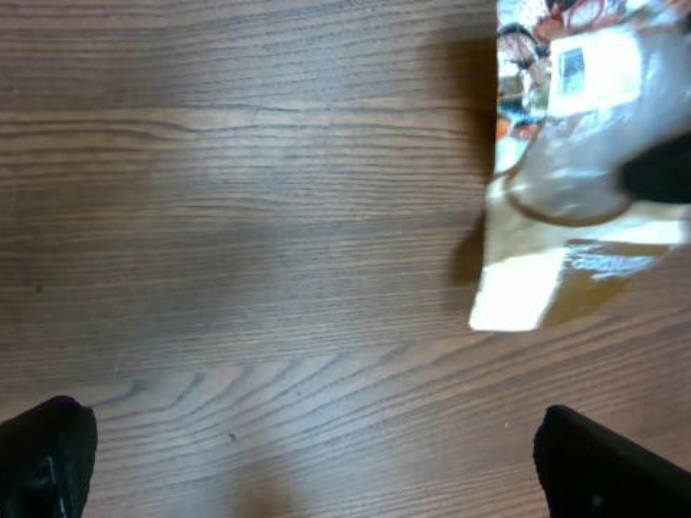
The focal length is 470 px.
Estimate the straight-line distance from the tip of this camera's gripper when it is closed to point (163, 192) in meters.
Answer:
0.207

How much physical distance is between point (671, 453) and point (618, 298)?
0.183 metres

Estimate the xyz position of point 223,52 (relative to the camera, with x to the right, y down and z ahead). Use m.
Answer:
(-0.068, -0.114, 0.254)

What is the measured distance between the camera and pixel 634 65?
12.00 inches

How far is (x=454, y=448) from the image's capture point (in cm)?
37.4

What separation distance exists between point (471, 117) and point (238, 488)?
30.0 cm

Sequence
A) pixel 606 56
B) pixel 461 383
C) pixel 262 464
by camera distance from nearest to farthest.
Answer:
pixel 606 56, pixel 262 464, pixel 461 383

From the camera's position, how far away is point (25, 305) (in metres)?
0.255

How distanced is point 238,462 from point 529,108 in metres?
0.303

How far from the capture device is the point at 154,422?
0.972 ft

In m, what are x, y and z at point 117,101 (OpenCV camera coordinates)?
(-0.124, -0.085, 0.244)

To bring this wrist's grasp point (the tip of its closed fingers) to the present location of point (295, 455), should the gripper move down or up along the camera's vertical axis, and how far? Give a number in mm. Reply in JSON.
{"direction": "down", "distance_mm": 108}

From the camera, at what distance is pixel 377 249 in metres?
0.311

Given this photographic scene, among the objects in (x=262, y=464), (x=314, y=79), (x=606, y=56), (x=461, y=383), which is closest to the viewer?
(x=314, y=79)

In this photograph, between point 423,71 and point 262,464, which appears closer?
point 423,71

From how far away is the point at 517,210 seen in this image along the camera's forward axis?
12.81 inches

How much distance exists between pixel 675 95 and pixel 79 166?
1.245ft

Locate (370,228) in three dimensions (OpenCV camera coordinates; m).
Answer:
(0.016, -0.020, 0.306)

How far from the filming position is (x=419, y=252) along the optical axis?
1.052 feet

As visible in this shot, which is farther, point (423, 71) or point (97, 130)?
point (423, 71)

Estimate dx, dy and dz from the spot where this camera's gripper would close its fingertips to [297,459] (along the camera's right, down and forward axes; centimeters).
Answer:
(-2.7, 11.1, 24.0)

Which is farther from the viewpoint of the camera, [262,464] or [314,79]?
[262,464]

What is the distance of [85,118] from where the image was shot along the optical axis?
9.51 inches

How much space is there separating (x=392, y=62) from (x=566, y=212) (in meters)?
0.154

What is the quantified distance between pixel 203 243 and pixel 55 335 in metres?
0.103

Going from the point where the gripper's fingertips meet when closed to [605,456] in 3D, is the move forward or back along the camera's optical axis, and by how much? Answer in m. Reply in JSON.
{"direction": "back", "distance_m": 0.017}

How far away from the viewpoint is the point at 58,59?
231 millimetres
